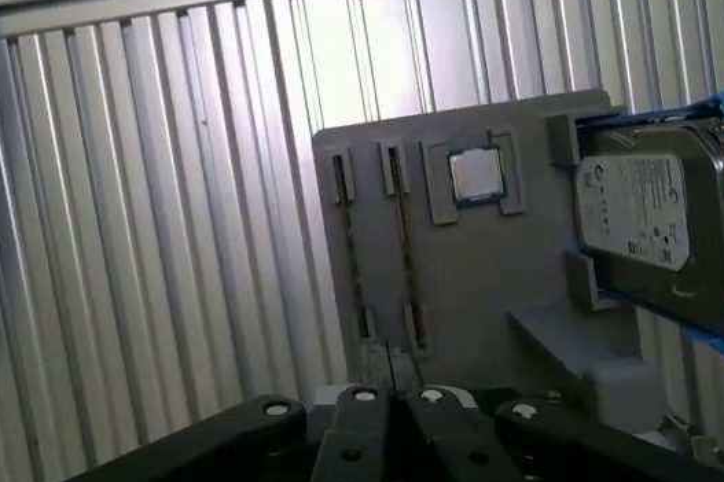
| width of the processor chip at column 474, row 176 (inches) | 1.3 |
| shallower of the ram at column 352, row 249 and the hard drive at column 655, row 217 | hard drive |
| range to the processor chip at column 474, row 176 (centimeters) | 35.9 |
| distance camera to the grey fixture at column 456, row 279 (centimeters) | 37.3 |
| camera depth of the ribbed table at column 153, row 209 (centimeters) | 37.8 |
